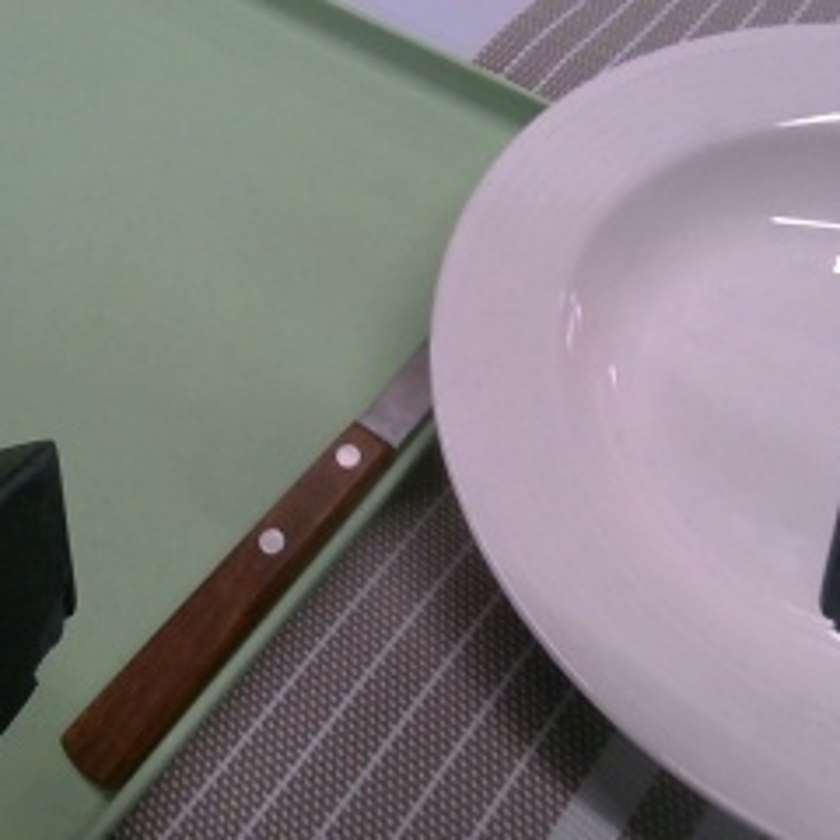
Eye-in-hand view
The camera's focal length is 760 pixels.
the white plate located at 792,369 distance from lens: 20 centimetres
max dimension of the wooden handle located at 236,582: 10 centimetres
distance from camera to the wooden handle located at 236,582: 17 centimetres
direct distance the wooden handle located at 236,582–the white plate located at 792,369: 15 centimetres
